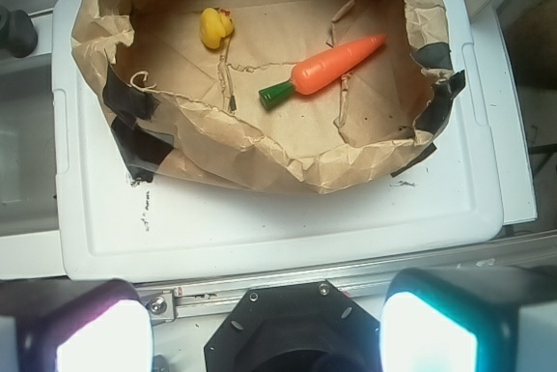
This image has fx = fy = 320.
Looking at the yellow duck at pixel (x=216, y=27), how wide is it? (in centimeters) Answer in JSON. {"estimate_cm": 3.0}
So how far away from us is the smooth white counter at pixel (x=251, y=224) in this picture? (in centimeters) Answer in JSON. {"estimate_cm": 28.3}
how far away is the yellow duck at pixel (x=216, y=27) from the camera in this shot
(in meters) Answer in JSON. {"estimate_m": 0.275}
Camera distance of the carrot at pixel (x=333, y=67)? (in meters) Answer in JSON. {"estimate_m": 0.275}
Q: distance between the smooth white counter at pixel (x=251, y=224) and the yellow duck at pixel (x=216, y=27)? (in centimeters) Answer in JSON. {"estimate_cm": 17.6}
